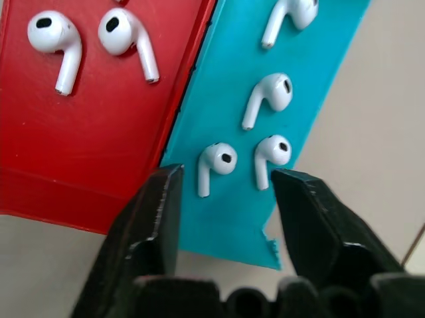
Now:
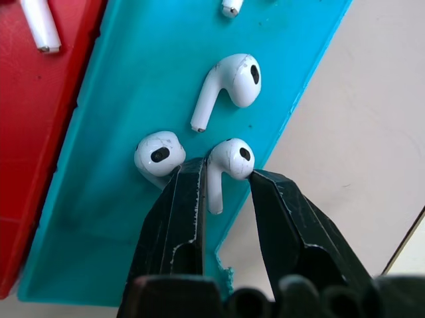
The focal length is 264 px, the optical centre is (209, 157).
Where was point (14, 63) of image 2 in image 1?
[131, 90]
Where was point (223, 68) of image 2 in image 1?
[264, 84]
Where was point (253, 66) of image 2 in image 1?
[285, 80]
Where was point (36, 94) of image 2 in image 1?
[142, 109]
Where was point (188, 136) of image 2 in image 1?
[240, 134]
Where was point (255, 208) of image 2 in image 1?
on the gripper
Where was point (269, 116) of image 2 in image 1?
[300, 117]
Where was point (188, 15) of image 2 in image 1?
[238, 50]
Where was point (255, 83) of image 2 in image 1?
[288, 92]
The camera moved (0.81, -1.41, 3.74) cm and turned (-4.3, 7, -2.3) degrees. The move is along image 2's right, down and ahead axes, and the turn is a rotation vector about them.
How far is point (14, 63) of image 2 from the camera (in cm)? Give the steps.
Same point in image 1: (131, 90)
Lens distortion: small
Without the rotation = (131, 90) rotated by (4.3, -7, 2.3) degrees = (96, 61)
Shift in x = 96 - 14 = 82 px
Pixels from centre = 96 - 209 = -113 px
Depth = (focal length * move right - pixels from centre * move ahead) / shift = (264 * 0.81 - (-113) * 3.74) / 82 = (213.84 - (-422.62)) / 82 = 636.46 / 82 = 7.8 cm
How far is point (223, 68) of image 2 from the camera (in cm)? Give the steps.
Same point in image 1: (264, 84)
Lens distortion: small
Without the rotation = (264, 84) rotated by (4.3, -7, 2.3) degrees = (235, 65)
Shift in x = 235 - 223 = 12 px
Pixels from centre = 235 - 209 = 26 px
Depth = (focal length * move right - pixels from centre * move ahead) / shift = (264 * 0.81 - 26 * 3.74) / 12 = (213.84 - 97.24) / 12 = 116.6 / 12 = 9.7 cm
